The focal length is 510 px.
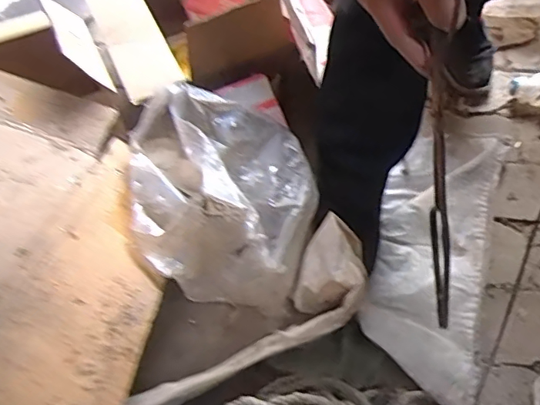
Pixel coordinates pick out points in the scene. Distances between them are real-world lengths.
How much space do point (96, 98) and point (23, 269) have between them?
13.20 inches

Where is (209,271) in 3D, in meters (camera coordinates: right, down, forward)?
(-0.081, 0.092, 0.675)

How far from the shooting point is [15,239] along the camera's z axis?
0.535m

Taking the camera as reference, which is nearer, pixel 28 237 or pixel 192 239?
pixel 28 237

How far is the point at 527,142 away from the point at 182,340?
2.282ft

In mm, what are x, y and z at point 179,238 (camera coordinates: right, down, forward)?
(-117, 46, 655)

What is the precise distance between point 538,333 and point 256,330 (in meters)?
0.424

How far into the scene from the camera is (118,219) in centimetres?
67.2

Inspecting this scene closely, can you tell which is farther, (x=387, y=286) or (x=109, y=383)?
(x=387, y=286)

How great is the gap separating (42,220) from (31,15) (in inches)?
18.48

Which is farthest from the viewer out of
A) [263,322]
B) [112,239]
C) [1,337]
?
[263,322]

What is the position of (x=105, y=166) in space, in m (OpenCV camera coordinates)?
(-0.235, -0.051, 0.718)

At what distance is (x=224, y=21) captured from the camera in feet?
2.484

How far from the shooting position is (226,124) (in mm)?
745

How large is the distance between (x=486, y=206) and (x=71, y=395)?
669 millimetres

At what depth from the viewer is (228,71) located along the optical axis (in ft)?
2.713

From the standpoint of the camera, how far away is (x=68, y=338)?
50.2 centimetres

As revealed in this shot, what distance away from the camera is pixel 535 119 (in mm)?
961

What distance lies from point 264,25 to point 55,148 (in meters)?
0.374

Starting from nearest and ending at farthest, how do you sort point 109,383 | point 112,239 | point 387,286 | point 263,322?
point 109,383 < point 112,239 < point 263,322 < point 387,286

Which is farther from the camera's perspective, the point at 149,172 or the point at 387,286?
the point at 387,286

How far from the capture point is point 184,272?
2.156 feet

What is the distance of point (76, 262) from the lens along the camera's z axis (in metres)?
0.572
